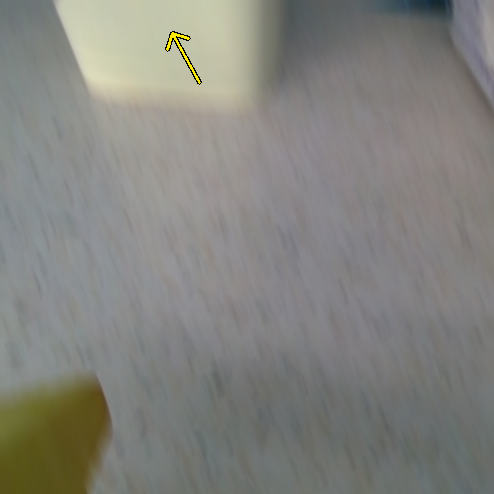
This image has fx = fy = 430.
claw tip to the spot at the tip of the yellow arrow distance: 20.8cm
